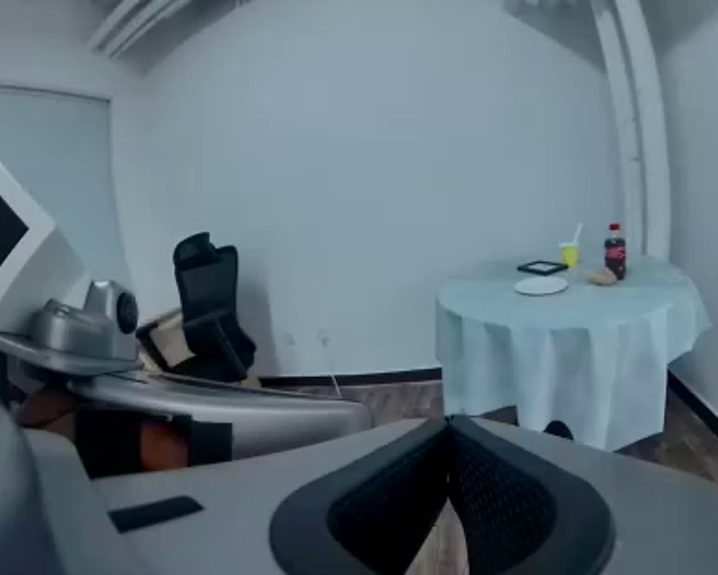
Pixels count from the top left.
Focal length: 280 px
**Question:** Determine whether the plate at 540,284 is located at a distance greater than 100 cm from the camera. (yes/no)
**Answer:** No

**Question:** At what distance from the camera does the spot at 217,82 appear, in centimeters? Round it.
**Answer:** 160 cm

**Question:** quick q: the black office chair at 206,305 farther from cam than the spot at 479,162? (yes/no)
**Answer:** Yes

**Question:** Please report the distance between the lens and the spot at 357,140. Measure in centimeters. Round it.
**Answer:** 140 cm

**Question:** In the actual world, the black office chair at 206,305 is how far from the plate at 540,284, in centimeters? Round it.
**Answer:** 164 cm

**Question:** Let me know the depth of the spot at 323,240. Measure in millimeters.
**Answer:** 1607 mm

